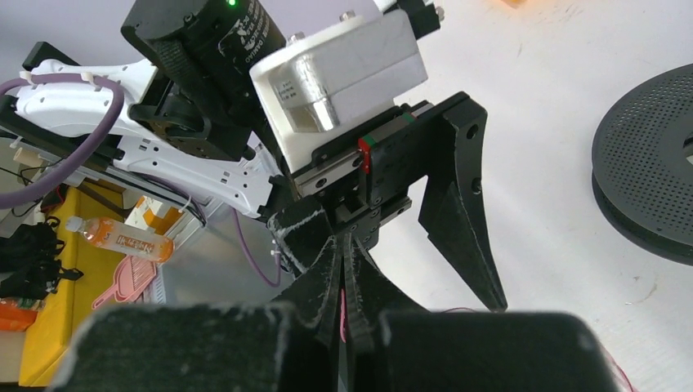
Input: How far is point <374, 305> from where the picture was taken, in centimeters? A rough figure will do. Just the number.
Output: 8
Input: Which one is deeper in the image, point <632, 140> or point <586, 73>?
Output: point <586, 73>
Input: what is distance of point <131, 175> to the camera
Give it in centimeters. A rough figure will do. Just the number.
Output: 74
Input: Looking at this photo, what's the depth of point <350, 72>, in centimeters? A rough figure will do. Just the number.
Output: 12
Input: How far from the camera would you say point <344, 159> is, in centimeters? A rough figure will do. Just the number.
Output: 17
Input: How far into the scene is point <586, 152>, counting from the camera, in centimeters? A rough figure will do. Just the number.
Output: 44
